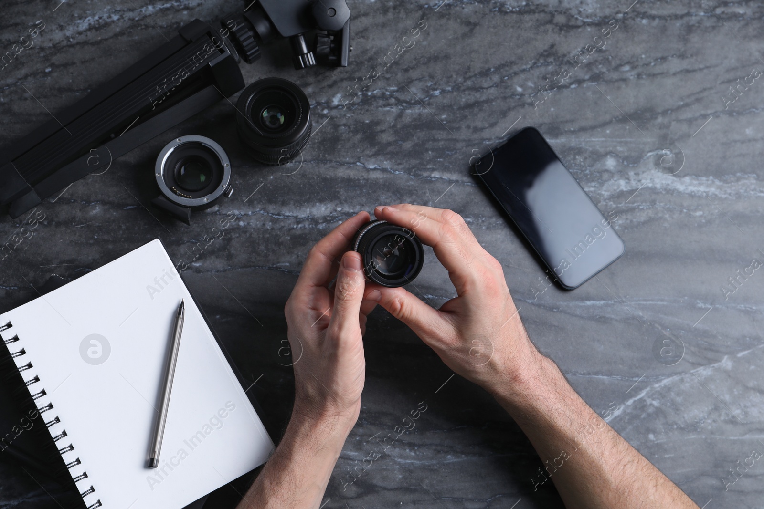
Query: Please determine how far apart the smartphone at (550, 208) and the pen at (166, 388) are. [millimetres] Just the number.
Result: 362
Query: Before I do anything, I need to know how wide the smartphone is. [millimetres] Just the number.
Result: 68
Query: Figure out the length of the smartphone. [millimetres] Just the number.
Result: 146
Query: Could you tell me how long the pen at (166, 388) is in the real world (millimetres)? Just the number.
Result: 134
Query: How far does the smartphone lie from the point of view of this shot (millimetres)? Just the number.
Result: 521
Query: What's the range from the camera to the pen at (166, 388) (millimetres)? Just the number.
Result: 446
